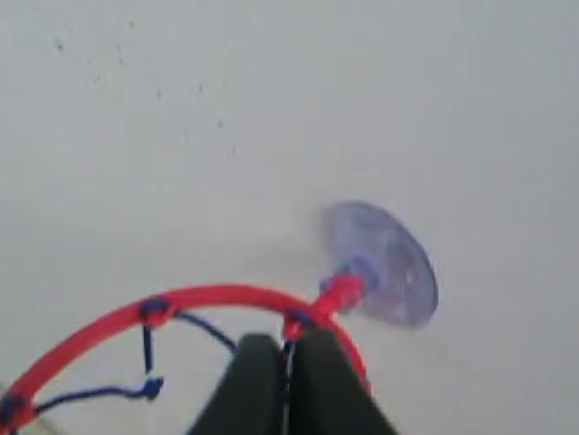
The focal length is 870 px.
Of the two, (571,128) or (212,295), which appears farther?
(212,295)

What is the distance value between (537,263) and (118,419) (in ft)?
1.011

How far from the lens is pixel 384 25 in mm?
201

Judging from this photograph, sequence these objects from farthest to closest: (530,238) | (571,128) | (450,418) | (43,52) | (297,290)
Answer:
1. (43,52)
2. (297,290)
3. (450,418)
4. (530,238)
5. (571,128)

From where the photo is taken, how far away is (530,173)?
0.191 meters

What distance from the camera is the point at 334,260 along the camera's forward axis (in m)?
0.251

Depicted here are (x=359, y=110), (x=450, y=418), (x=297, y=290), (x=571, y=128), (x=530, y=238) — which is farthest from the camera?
(x=297, y=290)

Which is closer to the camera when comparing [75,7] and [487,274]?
[487,274]

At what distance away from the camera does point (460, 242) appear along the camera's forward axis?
0.708ft

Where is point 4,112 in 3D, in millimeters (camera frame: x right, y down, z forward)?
(-125, -46, 384)

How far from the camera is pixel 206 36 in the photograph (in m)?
0.251

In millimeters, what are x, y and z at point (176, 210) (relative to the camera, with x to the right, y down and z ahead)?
(-40, -3, 311)

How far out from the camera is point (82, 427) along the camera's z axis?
1.660 feet

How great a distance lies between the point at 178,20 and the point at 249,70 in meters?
0.031

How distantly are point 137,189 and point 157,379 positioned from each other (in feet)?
0.355

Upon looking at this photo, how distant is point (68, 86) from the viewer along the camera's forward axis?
12.93 inches

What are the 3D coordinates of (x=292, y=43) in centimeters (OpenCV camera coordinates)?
(0.1, -4.6, 22.6)

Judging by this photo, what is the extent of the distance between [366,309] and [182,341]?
127mm

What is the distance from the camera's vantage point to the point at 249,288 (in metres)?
0.249

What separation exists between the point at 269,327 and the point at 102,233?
10.5 cm

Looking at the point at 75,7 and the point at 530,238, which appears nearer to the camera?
the point at 530,238

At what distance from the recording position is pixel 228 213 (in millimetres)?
287
